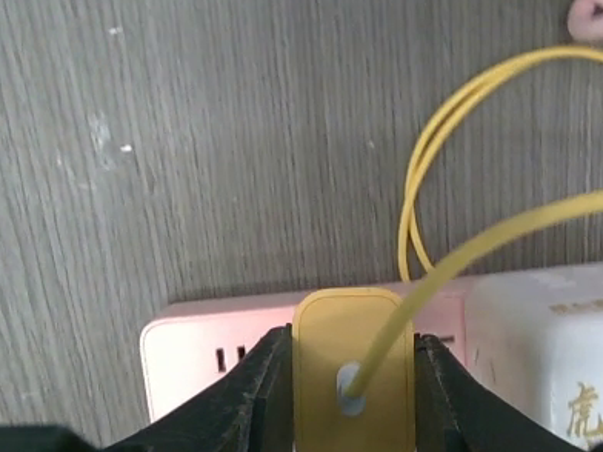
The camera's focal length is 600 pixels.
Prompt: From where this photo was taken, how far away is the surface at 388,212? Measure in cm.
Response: About 20.9 centimeters

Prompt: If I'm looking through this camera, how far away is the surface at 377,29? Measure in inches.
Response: About 7.7 inches

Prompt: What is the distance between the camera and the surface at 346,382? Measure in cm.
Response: About 13.1 centimeters

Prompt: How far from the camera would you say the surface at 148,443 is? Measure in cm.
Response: About 7.7 centimeters

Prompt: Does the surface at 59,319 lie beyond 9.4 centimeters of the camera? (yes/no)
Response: Yes

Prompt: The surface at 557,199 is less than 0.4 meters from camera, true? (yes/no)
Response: Yes

